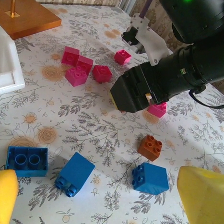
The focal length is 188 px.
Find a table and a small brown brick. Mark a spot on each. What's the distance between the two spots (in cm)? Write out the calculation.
Table: at (83, 118), depth ≈ 32.7 cm
Small brown brick: at (149, 147), depth ≈ 30.9 cm
Difference across the image ≈ 12.1 cm
Depth difference = 32.7 − 30.9 = 1.8 cm
Total distance = √(difference across the image² + depth difference²) = √(12.1² + 1.8²) = 12.2 cm
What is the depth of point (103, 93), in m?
0.387
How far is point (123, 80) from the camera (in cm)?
28.2
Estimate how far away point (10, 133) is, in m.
0.263
